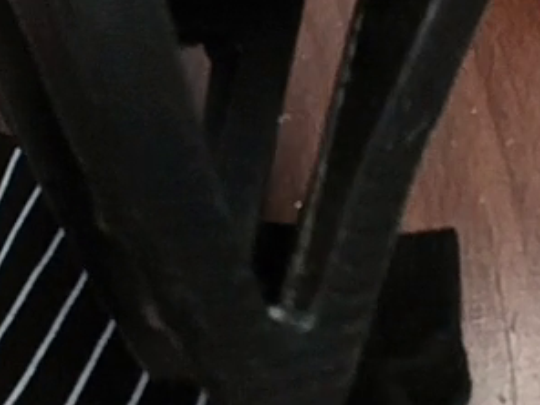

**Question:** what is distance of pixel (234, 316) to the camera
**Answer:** 66mm

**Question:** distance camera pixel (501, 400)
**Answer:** 109mm

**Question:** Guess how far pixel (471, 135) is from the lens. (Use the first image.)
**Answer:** 152mm

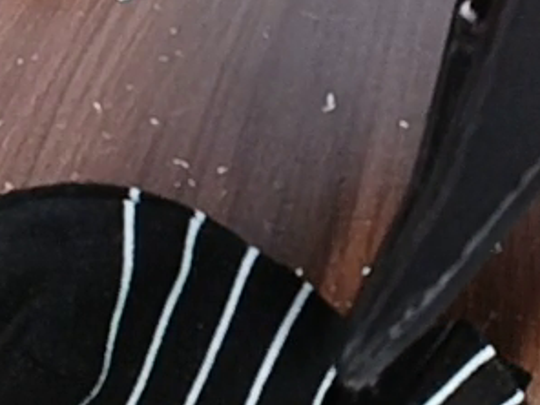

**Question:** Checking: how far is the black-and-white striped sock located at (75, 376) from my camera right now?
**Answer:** 102mm

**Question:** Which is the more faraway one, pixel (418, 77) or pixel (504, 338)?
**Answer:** pixel (418, 77)

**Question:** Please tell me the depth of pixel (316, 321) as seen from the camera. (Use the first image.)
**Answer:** 72mm

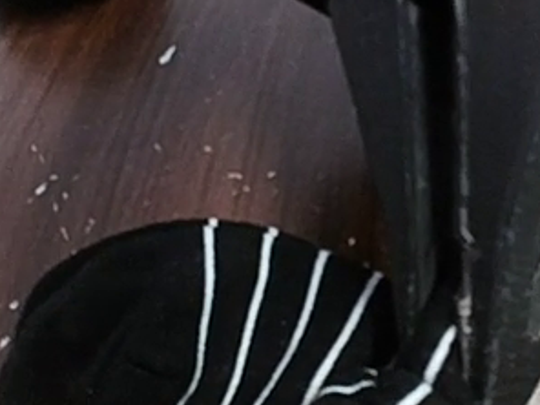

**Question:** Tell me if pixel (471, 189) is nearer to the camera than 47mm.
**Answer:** no

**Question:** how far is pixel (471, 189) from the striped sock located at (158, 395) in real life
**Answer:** 70mm

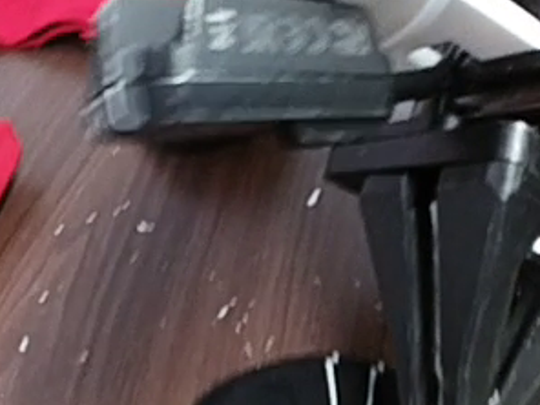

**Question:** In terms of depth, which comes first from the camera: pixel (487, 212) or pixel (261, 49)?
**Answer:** pixel (261, 49)

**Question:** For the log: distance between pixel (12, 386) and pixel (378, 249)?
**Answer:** 137mm

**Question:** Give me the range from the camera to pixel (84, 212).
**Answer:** 254mm

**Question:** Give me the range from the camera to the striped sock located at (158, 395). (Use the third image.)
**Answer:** 113mm

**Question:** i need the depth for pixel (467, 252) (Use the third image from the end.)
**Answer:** 74mm

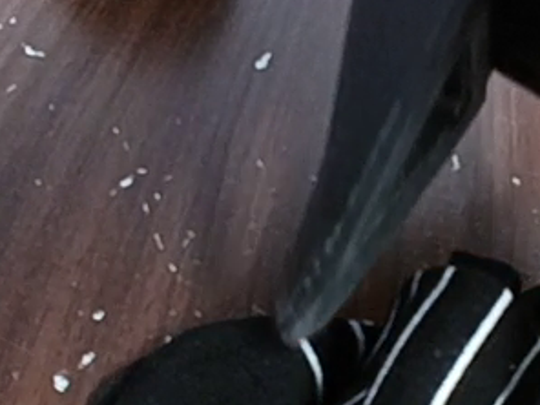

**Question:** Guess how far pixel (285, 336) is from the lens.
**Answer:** 105mm

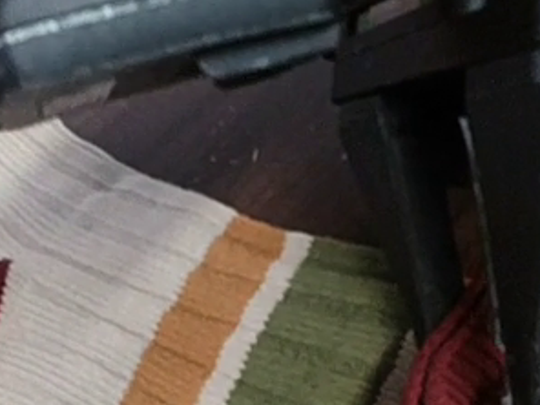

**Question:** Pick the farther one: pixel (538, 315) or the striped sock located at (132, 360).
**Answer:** the striped sock located at (132, 360)

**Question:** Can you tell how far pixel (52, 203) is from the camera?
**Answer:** 165mm

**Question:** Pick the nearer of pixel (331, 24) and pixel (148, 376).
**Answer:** pixel (331, 24)

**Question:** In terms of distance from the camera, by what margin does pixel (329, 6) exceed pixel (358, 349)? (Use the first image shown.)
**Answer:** 114mm

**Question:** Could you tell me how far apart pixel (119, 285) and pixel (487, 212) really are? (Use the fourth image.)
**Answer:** 147mm

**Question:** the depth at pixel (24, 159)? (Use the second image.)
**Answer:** 128mm

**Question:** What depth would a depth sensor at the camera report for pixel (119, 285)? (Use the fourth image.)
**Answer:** 223mm

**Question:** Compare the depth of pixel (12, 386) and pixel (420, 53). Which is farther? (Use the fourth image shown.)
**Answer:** pixel (12, 386)

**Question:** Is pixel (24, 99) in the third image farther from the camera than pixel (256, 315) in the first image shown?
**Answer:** yes

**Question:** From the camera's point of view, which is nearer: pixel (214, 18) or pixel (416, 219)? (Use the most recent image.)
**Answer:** pixel (214, 18)

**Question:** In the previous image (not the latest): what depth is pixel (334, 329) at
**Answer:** 116mm

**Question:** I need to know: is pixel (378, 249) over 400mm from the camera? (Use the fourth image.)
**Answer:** no

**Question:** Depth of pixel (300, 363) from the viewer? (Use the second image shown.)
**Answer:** 110mm

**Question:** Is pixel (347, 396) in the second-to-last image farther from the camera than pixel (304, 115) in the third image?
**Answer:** no

